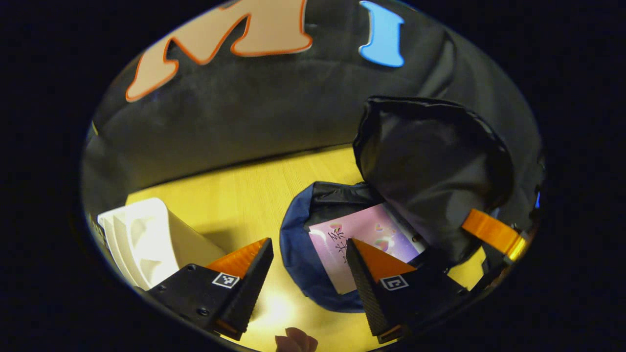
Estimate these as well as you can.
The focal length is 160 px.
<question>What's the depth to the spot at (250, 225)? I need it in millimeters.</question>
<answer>around 286 mm</answer>
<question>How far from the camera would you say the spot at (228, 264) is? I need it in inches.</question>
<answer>around 3.3 in</answer>
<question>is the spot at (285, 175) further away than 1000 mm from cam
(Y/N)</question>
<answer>N</answer>
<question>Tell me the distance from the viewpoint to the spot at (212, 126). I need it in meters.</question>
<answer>around 0.259 m</answer>
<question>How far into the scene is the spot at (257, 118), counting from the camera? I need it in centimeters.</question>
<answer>around 29.2 cm</answer>
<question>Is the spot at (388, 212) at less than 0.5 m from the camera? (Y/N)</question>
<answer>Y</answer>
